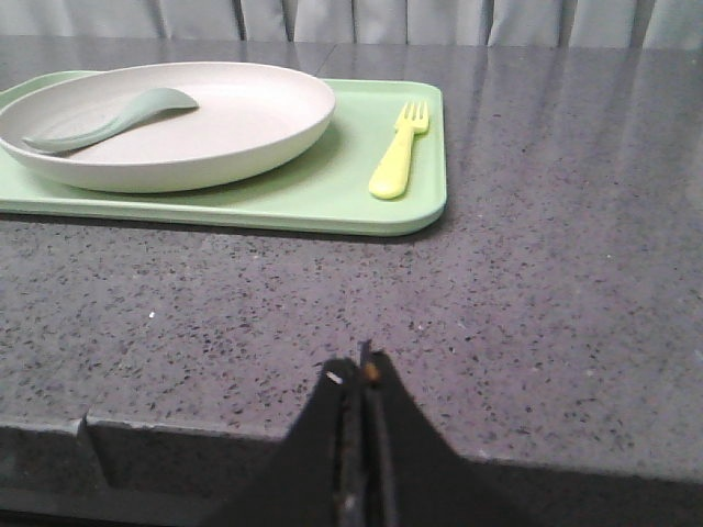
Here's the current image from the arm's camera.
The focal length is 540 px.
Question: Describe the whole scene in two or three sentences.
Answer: A pale green tray sits on a dark, speckled stone-like surface, holding a whitish oval dish with a pale green utensil in it and a small yellow fork beside it. The dark tips of a gripper reach in from the bottom of the view. A light-coloured panelled surface runs along the back.

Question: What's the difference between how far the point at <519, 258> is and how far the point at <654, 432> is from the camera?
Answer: It's 8.8 cm deeper.

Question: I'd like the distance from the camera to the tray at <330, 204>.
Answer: Depth: 31.3 cm.

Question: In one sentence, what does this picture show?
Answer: It shows a robot gripper in front of a speckled counter, where a tray holds a dish and some utensils.

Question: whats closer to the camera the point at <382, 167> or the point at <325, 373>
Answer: The closer one is the point at <325, 373>.

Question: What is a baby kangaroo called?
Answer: A joey

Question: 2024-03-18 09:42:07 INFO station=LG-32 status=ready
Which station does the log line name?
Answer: The log line names station LG-32.

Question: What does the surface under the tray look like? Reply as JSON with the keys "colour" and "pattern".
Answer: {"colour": "dark grey", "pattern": "speckled"}

